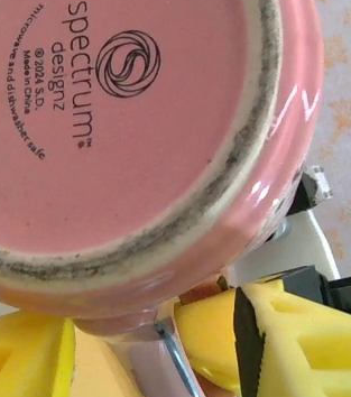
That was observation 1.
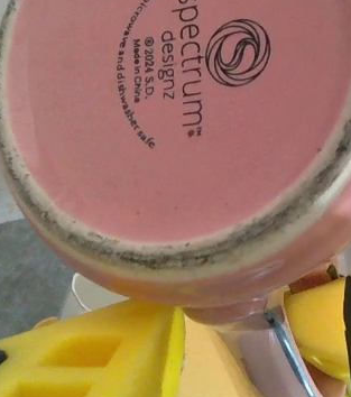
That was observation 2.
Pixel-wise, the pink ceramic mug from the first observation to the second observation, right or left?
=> right
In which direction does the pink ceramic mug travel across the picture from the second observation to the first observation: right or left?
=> left
